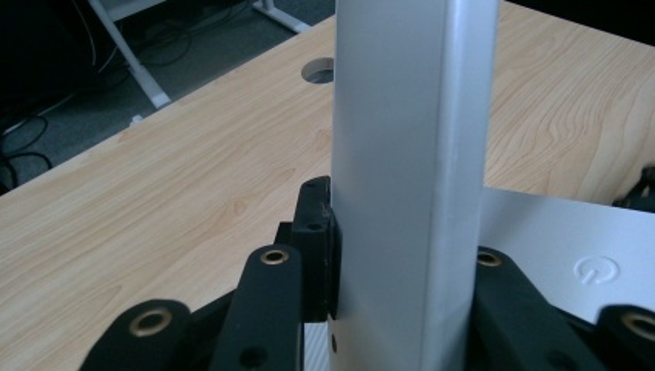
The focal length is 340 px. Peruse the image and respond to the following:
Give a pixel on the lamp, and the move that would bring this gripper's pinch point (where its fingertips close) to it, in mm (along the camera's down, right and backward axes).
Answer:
(410,155), offset (-13, 5, 52)

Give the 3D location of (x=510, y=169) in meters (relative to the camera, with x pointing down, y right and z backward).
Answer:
(-0.014, 0.150, -0.273)

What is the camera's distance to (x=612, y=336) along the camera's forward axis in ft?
0.187

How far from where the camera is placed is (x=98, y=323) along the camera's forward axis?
0.236 meters

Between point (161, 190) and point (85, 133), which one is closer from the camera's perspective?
point (161, 190)

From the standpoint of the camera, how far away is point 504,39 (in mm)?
376

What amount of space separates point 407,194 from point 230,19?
2068 mm

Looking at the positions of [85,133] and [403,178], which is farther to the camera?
[85,133]

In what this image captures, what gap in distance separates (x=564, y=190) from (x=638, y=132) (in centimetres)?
9.7

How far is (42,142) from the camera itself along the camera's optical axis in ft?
4.571

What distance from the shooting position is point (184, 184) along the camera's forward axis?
30.4 cm

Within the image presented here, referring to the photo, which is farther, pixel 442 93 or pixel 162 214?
pixel 162 214

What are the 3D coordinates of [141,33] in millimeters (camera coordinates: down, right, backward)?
(-832, -1016, -1812)

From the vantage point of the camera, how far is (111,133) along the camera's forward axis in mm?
1375

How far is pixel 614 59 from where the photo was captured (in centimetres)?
33.7

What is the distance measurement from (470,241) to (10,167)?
1.799m

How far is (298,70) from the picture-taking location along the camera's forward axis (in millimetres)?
386
